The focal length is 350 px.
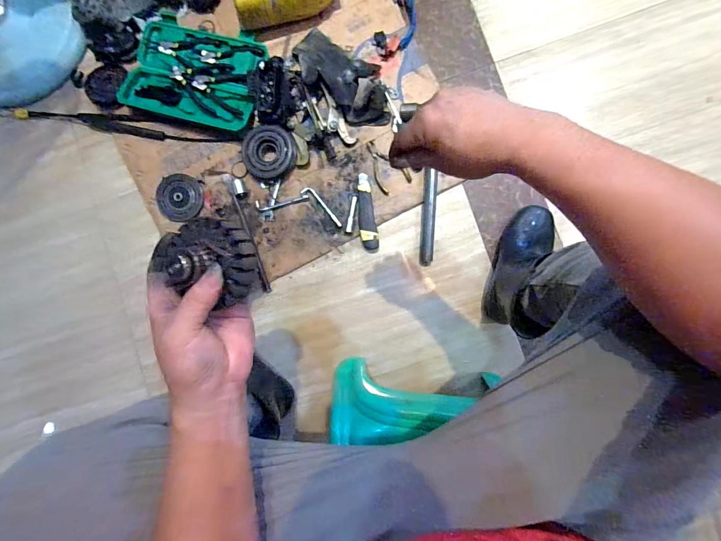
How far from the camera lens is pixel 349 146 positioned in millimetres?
765

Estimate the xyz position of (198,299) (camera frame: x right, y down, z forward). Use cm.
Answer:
(-12.6, 2.2, 27.3)

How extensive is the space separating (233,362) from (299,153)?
57.1cm

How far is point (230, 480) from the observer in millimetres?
299

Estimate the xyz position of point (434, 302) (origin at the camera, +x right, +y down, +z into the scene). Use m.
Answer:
(0.159, 0.068, 0.777)

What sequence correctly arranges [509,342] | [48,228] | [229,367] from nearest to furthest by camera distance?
1. [229,367]
2. [509,342]
3. [48,228]

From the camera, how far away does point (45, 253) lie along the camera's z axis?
879 millimetres

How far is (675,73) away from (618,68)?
0.11 meters

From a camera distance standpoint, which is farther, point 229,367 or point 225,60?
point 225,60

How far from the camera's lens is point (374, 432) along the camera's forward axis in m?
0.57

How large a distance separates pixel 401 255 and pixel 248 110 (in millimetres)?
467

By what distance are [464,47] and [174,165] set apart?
2.310 ft

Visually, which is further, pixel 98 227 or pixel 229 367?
pixel 98 227

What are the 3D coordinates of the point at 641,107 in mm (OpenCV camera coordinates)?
(634, -369, 804)

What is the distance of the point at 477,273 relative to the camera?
0.77 m

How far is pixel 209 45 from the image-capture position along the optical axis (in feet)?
2.57

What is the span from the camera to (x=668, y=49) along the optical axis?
751 mm

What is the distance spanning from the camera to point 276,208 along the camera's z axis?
0.78 meters

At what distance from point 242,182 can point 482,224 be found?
1.770ft

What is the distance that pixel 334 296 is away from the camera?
77.9 cm

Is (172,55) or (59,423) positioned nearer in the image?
(172,55)

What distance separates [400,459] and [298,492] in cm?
11.4

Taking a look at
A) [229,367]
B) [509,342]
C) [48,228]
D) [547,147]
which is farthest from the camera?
[48,228]
